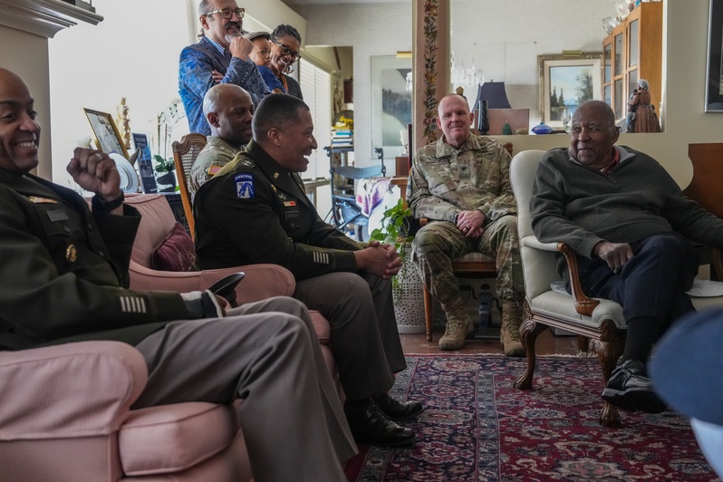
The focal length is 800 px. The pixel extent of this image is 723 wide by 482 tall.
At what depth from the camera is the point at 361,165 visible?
33.3 feet

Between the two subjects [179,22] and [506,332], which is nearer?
[506,332]

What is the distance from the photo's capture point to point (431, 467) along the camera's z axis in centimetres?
237

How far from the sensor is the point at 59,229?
70.0 inches

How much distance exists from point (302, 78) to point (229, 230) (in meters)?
7.33

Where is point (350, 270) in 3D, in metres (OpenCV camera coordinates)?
(-0.04, 0.10, 2.73)

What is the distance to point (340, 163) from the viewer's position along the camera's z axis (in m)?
10.7

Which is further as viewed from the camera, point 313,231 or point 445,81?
point 445,81

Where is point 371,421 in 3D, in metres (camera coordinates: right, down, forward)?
(0.03, 0.56, 2.53)

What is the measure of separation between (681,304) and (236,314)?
1594 millimetres

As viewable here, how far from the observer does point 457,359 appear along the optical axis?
375 cm

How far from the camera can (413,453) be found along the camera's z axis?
249cm

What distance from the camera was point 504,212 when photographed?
4.14m

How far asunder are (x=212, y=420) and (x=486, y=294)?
2812 millimetres

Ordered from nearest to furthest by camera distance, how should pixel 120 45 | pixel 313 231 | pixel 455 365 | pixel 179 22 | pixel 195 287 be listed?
pixel 195 287 < pixel 313 231 < pixel 455 365 < pixel 120 45 < pixel 179 22

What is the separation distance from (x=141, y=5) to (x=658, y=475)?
4.76 m

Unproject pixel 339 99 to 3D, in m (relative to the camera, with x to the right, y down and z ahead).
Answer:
(-0.33, -2.09, 11.82)

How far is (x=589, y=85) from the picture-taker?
9.55 meters

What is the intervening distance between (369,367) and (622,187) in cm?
145

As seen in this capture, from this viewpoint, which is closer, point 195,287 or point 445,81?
point 195,287

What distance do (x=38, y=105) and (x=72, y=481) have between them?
2351mm

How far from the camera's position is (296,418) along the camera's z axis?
1616 mm

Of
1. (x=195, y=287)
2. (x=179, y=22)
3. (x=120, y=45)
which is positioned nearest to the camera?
(x=195, y=287)
